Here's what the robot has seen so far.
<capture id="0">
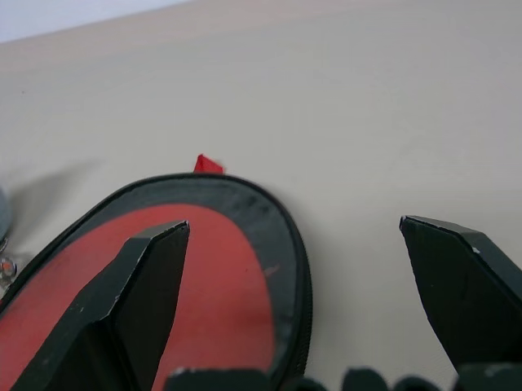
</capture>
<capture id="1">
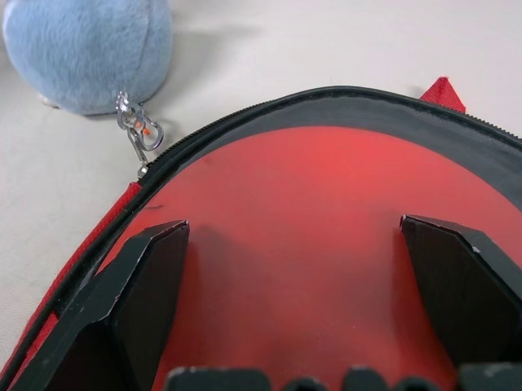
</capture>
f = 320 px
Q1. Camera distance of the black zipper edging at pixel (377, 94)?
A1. Close to 5.8 inches.

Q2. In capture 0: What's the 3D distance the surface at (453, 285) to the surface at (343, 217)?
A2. Best guess: 3.9 inches.

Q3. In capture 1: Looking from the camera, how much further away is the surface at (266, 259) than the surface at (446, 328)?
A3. Approximately 0.8 inches.

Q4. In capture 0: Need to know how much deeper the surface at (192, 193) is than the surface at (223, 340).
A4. 3.1 inches more distance.

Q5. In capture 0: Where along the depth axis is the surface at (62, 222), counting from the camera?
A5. Close to 9.3 inches.

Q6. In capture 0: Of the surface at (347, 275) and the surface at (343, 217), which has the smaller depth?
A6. The closer one is the surface at (347, 275).

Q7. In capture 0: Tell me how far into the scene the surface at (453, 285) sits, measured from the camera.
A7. Depth: 3.0 inches.

